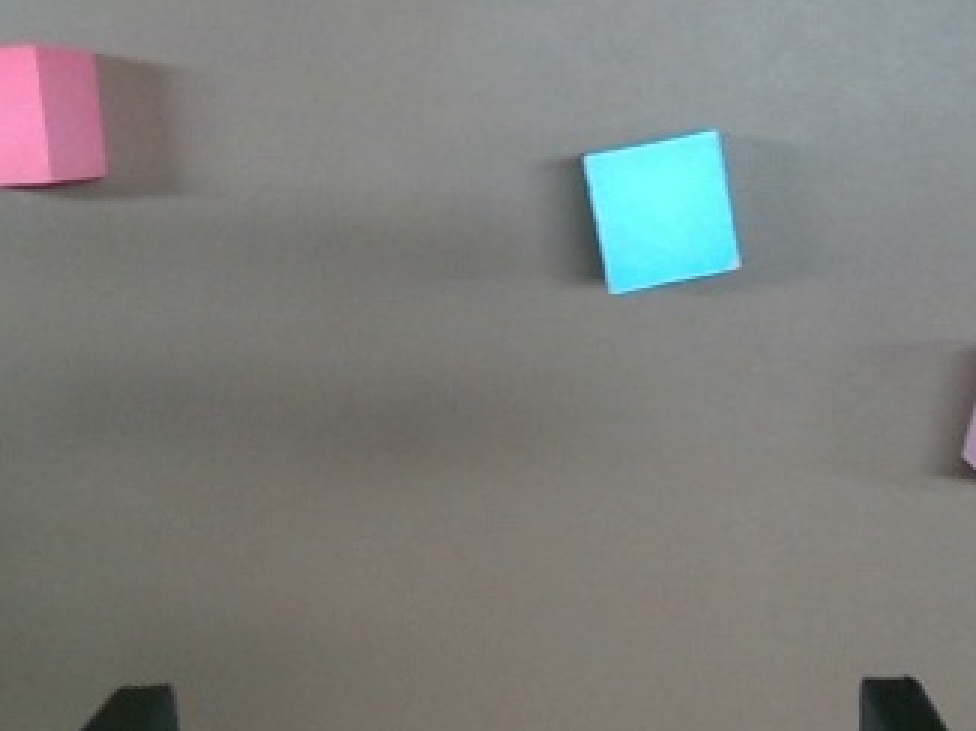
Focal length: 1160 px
**From this view, does the light blue block located at (663, 196) appear narrower than 4 centimetres?
(1) Yes (2) No**
2

**Tell me: right or left, which way does the light blue block located at (663, 196) have to move to be centred across the width of the photo?
(1) right (2) left**
2

